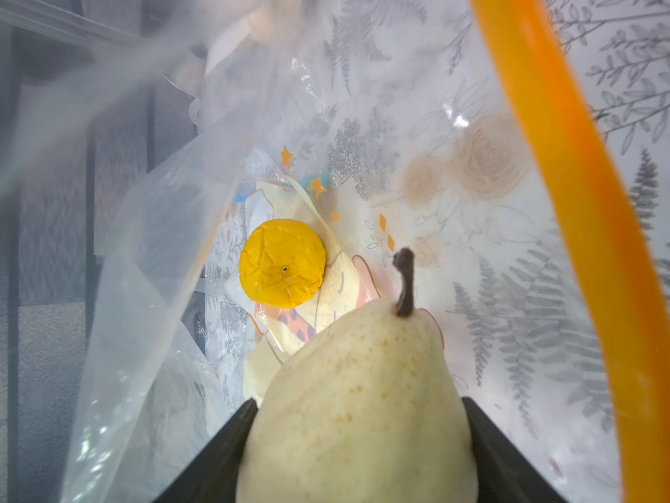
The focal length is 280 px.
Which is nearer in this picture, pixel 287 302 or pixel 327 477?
pixel 327 477

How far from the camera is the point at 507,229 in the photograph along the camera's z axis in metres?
0.127

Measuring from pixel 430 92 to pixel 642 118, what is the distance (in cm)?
9.8

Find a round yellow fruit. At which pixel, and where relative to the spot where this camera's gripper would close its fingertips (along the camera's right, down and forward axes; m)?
[280, 270], offset (-0.052, -0.036, 0.143)

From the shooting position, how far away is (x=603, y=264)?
0.099 metres

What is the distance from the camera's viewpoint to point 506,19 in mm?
128

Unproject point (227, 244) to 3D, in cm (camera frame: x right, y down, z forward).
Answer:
(-17.9, -1.1, 48.9)

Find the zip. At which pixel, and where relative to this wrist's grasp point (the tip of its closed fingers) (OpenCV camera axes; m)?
(579, 218), offset (0.090, -0.064, 0.011)

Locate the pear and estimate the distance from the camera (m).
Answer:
(361, 370), 0.074 m

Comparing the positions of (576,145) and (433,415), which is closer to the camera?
(433,415)

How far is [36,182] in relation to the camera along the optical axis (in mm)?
524

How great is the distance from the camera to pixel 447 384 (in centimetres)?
8.1

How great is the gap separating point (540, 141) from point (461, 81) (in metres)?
0.055

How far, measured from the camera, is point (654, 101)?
89 millimetres

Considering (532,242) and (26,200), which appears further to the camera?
(26,200)

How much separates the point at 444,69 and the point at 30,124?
0.699 meters

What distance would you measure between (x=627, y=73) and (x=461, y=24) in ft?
0.276

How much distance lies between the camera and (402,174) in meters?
0.180

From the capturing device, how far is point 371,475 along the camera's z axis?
0.207 ft

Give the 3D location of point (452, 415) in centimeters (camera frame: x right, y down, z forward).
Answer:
(3.3, 4.2, 7.5)
